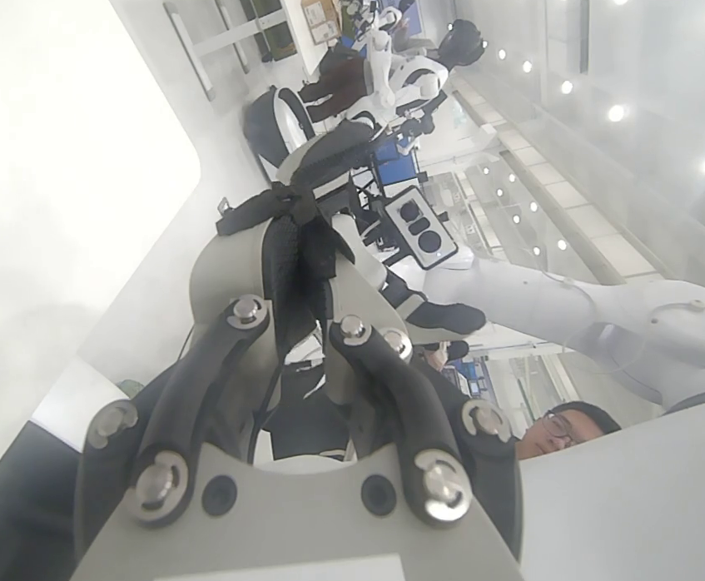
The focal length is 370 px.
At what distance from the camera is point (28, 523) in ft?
1.847

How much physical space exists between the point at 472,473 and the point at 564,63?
741.3 centimetres

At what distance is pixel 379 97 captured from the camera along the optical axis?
2.173 m

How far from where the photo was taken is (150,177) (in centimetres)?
46.1

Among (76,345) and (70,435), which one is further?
(70,435)

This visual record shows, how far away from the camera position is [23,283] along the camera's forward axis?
0.295 m

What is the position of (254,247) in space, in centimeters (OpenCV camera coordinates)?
(-3.0, -1.4, 10.9)

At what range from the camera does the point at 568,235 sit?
6288 mm

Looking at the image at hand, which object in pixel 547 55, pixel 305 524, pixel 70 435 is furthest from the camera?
pixel 547 55

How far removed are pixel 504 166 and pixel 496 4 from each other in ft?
9.777

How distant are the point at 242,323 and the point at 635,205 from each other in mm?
6907

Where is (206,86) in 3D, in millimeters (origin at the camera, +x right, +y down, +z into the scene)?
(-785, -1104, 1756)

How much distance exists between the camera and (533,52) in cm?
617.2

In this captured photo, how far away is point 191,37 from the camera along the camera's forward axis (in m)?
1.729

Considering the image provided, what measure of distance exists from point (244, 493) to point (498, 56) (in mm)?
8474

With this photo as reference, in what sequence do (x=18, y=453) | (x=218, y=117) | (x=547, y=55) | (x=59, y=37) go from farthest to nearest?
1. (x=547, y=55)
2. (x=218, y=117)
3. (x=18, y=453)
4. (x=59, y=37)

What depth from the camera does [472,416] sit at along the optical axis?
82 millimetres

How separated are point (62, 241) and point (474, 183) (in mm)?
7198

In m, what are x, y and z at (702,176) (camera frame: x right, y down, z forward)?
(3.963, -1.394, 4.627)

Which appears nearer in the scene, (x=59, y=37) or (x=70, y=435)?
(x=59, y=37)

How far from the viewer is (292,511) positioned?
0.065 m

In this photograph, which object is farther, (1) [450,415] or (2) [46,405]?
(2) [46,405]

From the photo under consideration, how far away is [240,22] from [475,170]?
211.53 inches
